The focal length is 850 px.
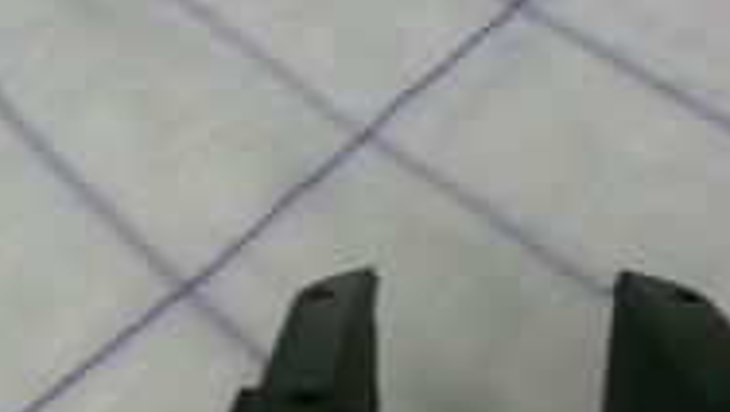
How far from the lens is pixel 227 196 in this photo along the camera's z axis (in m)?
0.157

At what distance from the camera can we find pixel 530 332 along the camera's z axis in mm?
134

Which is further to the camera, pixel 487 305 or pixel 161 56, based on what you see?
pixel 161 56

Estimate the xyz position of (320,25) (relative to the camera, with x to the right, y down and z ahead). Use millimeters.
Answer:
(-9, -37, 184)

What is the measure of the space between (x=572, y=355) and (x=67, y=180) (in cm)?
9.9

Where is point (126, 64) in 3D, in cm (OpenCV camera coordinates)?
(-4.9, -2.9, 18.2)

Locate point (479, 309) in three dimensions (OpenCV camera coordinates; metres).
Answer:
(0.019, 0.017, 0.137)

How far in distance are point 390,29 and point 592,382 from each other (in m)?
0.088

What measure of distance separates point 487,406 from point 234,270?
5.0cm

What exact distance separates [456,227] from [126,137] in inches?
2.65

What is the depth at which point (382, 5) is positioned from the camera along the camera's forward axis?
0.186 m

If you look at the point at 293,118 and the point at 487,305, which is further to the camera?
the point at 293,118

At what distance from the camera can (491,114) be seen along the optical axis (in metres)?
0.163

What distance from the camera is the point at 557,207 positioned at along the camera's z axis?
14.9 centimetres

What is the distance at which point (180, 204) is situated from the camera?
0.157m

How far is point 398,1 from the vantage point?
0.611ft

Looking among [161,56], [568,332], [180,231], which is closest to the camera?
[568,332]

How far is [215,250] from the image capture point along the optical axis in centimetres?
14.9

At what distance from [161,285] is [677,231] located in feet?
0.292

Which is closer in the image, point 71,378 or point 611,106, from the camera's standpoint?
point 71,378

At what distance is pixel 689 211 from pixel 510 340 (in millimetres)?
41

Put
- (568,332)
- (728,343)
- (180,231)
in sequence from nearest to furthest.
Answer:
(728,343) → (568,332) → (180,231)

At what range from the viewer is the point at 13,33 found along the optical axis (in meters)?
0.192
